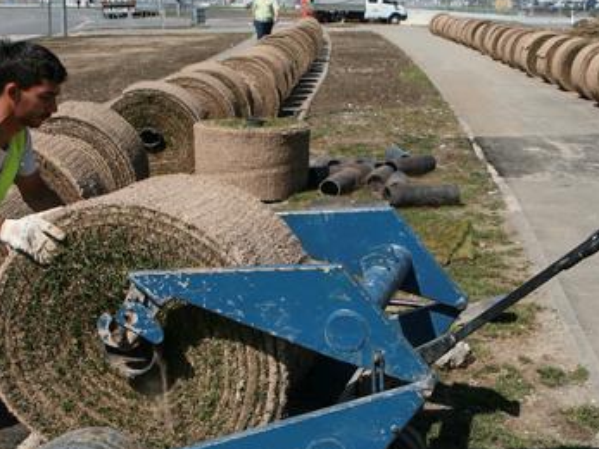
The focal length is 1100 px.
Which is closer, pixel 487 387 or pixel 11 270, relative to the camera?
pixel 11 270

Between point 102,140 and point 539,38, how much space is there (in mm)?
18811

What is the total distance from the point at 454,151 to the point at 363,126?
7.73 ft

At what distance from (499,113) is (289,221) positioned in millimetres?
13154

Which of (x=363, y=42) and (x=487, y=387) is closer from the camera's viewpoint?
(x=487, y=387)

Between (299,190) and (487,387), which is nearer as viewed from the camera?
(487,387)

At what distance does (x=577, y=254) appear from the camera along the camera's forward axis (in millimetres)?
3860

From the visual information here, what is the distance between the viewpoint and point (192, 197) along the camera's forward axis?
418 cm

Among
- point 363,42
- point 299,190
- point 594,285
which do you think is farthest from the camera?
point 363,42

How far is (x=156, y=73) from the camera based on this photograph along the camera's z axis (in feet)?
82.5

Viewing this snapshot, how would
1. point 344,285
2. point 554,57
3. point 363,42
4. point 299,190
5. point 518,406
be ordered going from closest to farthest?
point 344,285 < point 518,406 < point 299,190 < point 554,57 < point 363,42

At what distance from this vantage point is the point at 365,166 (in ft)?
35.4

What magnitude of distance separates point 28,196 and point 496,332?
9.36ft

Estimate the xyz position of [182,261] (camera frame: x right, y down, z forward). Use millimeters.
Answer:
(-421, 132, 3960)

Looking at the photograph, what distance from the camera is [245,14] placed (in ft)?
242

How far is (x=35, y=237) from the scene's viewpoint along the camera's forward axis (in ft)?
12.7

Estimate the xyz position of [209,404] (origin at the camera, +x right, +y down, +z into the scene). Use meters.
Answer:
(-0.33, 0.65, 4.02)

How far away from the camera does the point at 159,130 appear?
10.6 m

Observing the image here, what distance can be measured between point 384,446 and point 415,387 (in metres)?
0.22

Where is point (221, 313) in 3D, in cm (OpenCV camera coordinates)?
(-26, 30, 374)

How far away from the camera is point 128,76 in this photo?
2432 centimetres

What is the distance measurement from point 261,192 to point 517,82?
14649 millimetres

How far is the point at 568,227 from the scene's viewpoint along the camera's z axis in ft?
29.8
